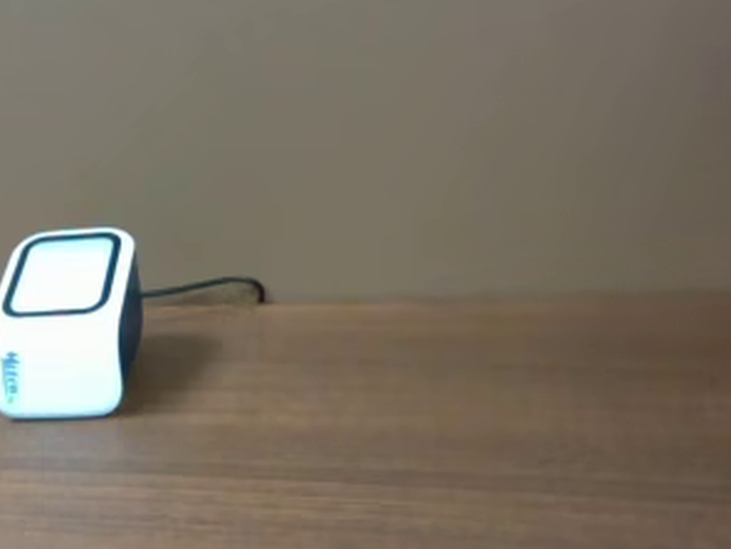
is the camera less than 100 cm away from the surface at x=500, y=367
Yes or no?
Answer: yes
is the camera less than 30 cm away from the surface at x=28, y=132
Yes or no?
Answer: no
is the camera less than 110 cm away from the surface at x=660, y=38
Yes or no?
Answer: yes
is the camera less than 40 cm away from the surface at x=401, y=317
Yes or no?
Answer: no
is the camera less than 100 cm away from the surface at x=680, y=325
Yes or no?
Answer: yes
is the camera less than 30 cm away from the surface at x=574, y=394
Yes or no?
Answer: no
